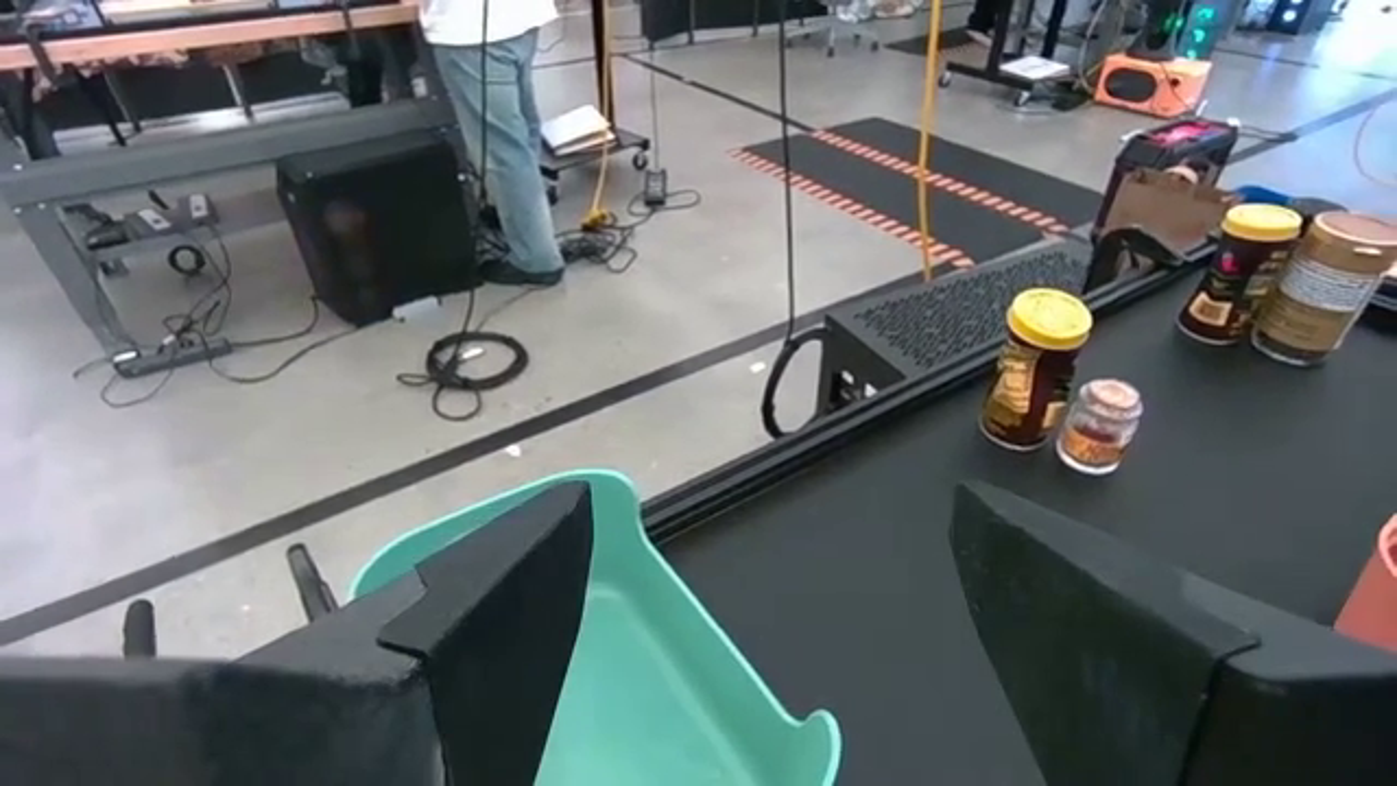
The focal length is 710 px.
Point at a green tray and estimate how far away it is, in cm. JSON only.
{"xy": [671, 719], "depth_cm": 35.1}
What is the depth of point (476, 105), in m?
2.089
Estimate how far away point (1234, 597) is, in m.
0.068
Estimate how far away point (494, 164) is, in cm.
222.3
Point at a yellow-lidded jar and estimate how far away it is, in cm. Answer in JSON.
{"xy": [1051, 315], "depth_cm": 45.5}
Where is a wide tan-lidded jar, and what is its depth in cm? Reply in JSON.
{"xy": [1345, 254], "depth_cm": 52.9}
